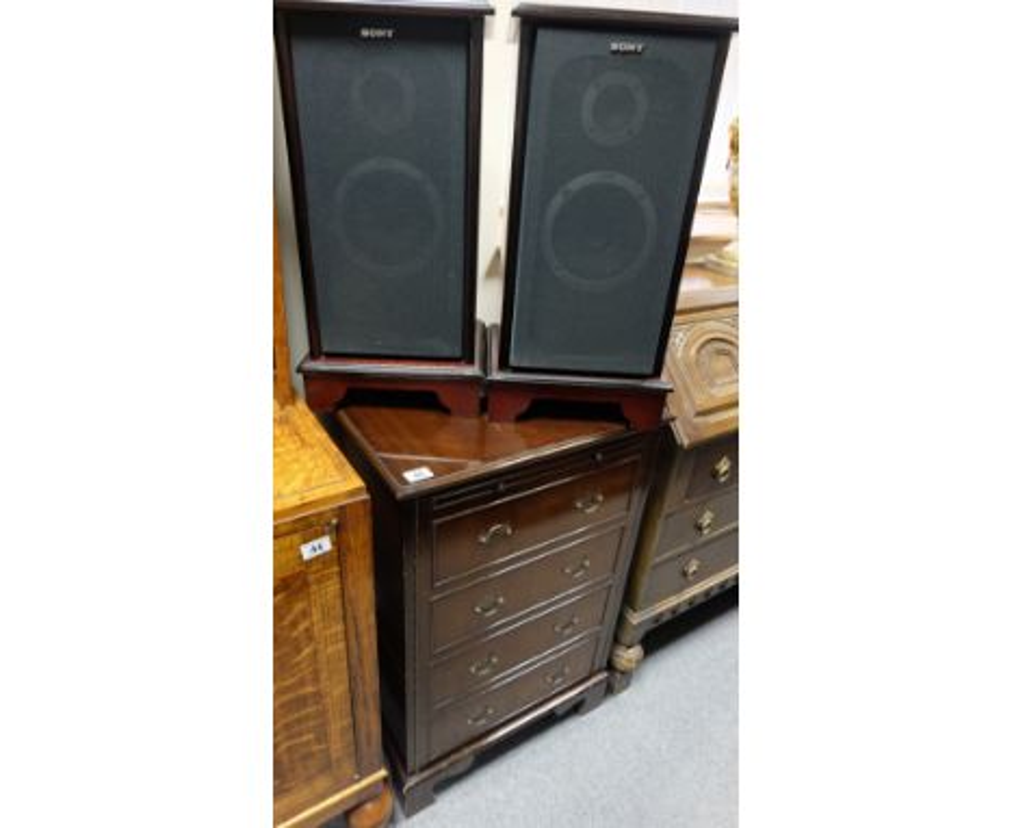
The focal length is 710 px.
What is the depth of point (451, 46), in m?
0.928
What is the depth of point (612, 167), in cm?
100.4
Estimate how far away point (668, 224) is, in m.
1.040
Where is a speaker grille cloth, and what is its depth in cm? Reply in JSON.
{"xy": [605, 193], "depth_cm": 102.1}
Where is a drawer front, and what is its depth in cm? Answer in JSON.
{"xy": [529, 521], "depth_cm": 119.8}
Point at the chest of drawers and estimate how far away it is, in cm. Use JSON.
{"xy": [690, 471], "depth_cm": 141.8}
